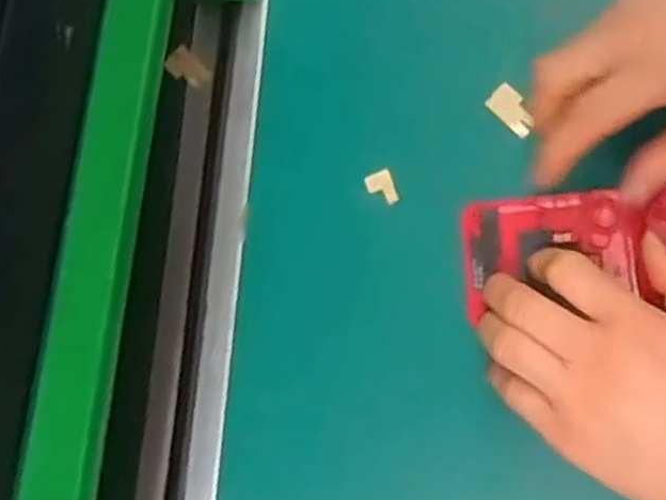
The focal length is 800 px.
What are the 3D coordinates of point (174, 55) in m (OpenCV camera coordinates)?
(-0.083, -0.106, 0.446)

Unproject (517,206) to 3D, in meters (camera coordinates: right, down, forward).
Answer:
(0.089, -0.021, 0.375)

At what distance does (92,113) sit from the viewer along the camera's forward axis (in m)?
0.345

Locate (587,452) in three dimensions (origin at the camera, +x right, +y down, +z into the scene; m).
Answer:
(0.101, 0.079, 0.312)

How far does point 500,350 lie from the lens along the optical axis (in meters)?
0.331

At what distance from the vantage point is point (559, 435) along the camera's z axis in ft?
1.042

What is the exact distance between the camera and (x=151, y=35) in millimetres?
346

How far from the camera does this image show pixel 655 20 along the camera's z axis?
30.8 cm

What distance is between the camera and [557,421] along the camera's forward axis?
0.317 meters

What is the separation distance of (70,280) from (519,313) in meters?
0.181

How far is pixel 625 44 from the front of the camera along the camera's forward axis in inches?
12.33

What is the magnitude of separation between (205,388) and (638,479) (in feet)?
0.678

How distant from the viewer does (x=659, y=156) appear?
12.95 inches

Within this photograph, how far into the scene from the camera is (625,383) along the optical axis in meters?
0.308
